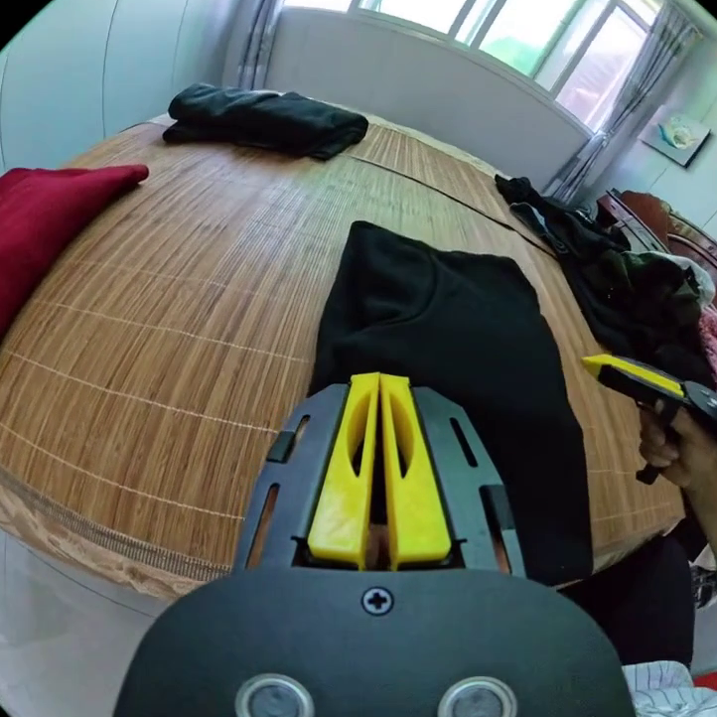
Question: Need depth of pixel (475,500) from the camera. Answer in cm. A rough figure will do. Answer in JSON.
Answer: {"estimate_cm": 7}

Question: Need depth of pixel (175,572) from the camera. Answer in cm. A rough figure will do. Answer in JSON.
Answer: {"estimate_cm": 13}

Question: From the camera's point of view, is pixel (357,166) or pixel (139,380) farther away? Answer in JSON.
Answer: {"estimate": "pixel (357,166)"}

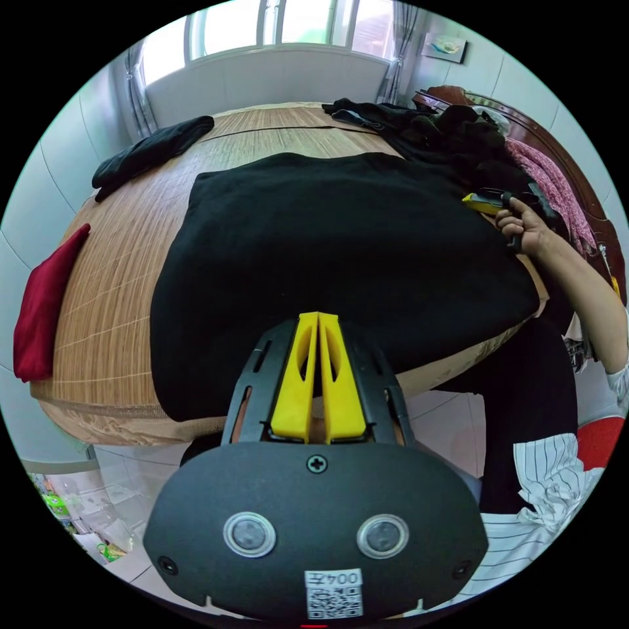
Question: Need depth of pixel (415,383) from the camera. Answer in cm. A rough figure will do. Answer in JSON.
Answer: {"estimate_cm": 21}

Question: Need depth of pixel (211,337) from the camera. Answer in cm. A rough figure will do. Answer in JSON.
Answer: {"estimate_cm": 15}

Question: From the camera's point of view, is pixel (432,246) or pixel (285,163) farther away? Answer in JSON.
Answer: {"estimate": "pixel (285,163)"}

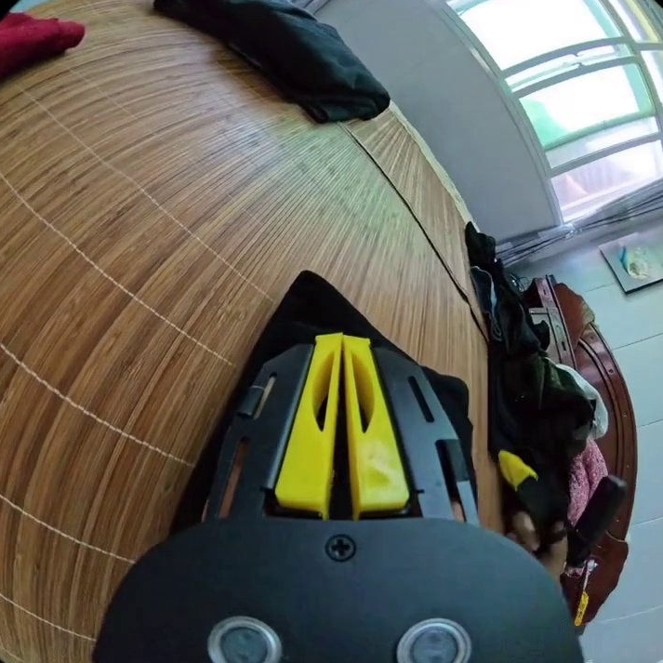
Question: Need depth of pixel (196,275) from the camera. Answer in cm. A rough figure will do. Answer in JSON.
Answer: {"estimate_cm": 17}

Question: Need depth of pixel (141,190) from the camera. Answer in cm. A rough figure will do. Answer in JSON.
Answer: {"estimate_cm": 15}

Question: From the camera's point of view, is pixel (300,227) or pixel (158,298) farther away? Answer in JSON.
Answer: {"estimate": "pixel (300,227)"}

